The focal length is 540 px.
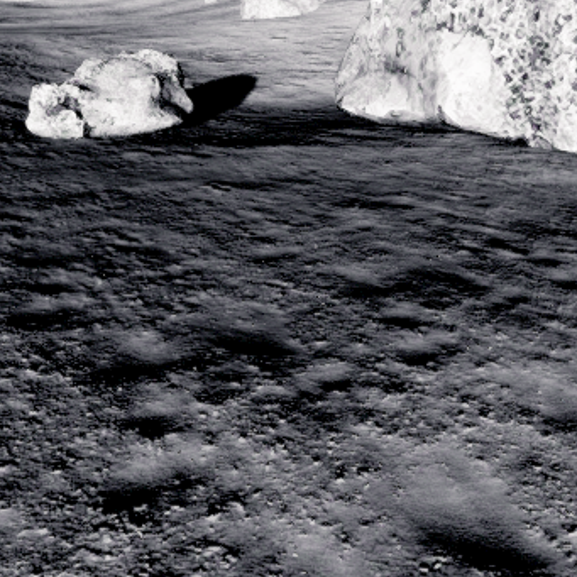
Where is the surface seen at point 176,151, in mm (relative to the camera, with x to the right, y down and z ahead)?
(-3631, -4586, 18836)

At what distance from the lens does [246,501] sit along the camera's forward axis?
546 centimetres

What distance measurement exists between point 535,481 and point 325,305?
14.4ft

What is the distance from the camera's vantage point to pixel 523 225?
486 inches

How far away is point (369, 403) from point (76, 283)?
563 cm

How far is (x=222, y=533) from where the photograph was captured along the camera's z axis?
515cm

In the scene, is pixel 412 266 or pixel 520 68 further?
pixel 520 68

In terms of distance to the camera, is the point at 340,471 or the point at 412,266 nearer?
the point at 340,471

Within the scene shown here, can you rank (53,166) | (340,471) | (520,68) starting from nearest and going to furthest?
(340,471)
(53,166)
(520,68)

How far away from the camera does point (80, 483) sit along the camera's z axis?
5745 millimetres

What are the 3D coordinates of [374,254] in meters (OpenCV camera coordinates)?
(1.79, -0.68, 10.88)

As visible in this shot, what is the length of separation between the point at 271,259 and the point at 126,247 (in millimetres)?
2861

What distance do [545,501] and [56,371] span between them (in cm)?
612

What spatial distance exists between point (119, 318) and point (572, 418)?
6589mm

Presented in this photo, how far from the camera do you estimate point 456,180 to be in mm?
15762

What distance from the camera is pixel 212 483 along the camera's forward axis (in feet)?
18.7

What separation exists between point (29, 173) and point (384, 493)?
13.8m

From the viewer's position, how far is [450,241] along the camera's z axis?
11.6 m

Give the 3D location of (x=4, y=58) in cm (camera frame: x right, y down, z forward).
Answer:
(-1882, -1546, 3933)

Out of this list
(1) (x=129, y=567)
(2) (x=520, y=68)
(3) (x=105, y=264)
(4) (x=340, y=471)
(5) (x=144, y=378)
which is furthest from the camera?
(2) (x=520, y=68)

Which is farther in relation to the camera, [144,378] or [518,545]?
[144,378]

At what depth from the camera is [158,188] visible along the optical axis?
14.7 metres

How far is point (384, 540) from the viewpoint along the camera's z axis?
5007 mm
